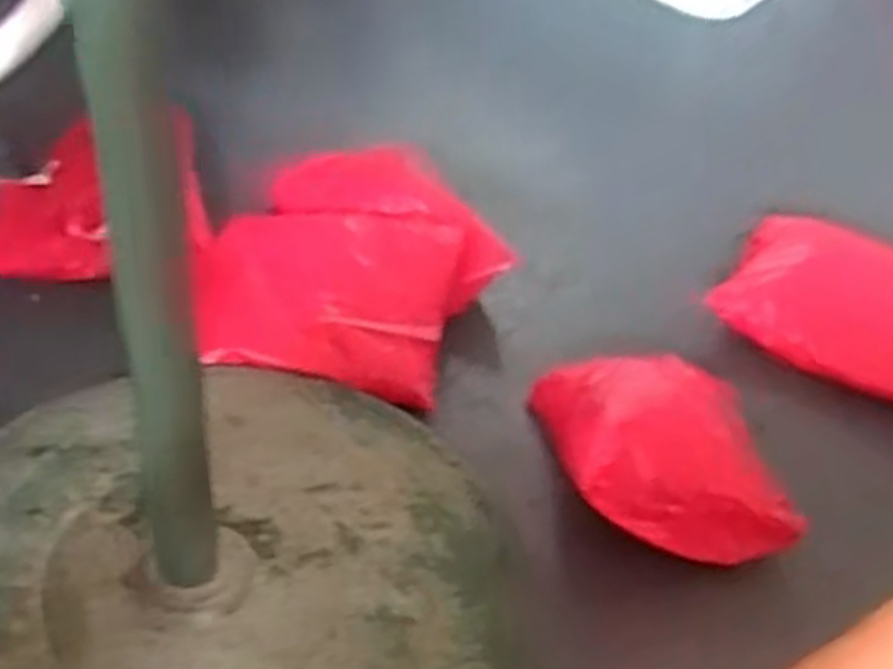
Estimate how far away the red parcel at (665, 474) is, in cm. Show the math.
Opposite edges: (603, 356), (719, 566)
Actual span ≈ 18.0 cm
Apparent span = √((719 − 603)² + (566 − 356)²) = 240 px
Focal length ≈ 1170 px
Distance = focal length × actual span ÷ apparent span = 1170 × 18.0 ÷ 240 = 87.8 cm
